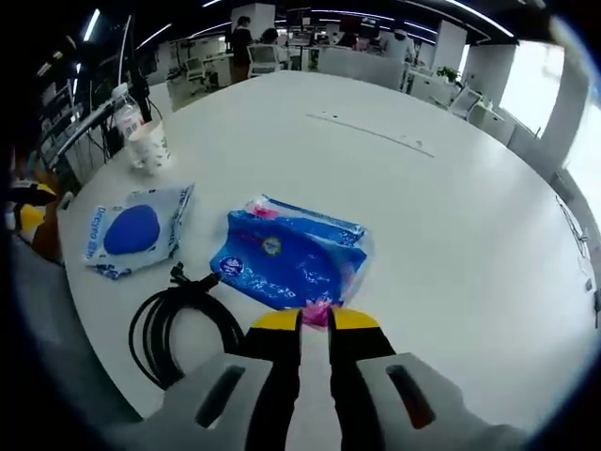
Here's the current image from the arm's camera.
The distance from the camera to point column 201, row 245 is 7.3 in.
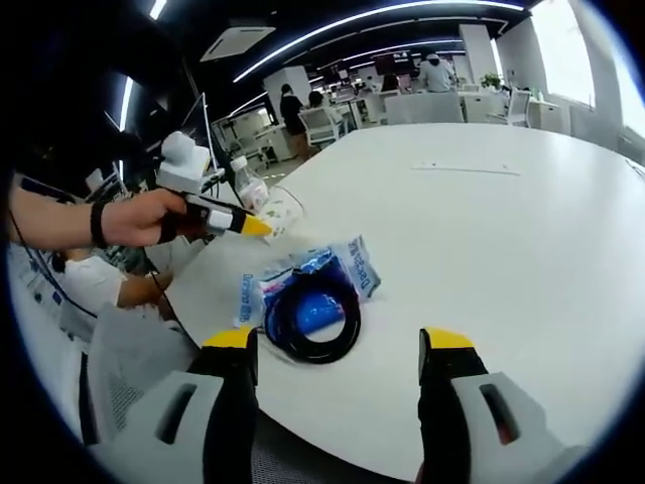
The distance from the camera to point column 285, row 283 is 11.1 in.
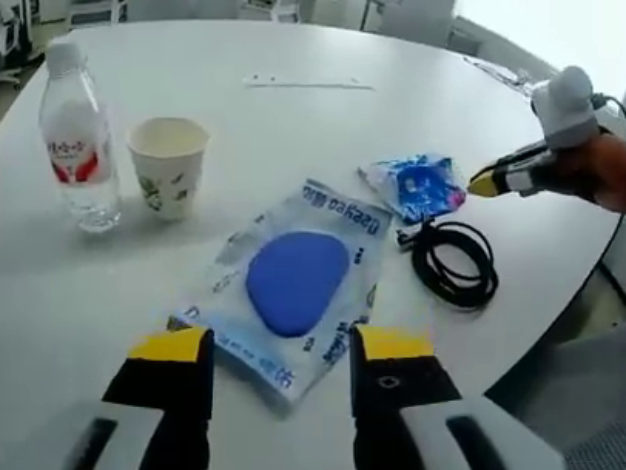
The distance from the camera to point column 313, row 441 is 7.4 in.
